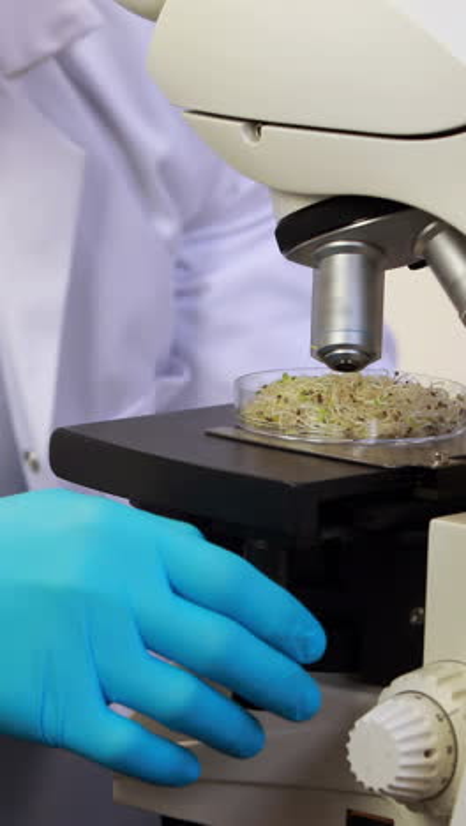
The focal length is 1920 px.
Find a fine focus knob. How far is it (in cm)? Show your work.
Pixel: (405, 749)
Edge pixels: (348, 749), (456, 749)
Span in pixels = 456 - 348 = 108 px
Real span ≈ 3.1 cm
Distance = focal length × real span / span in pixels = 1920 × 3.1 / 108 = 55.1 cm
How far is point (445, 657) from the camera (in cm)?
58.0
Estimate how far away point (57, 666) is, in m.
0.601
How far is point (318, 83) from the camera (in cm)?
57.8
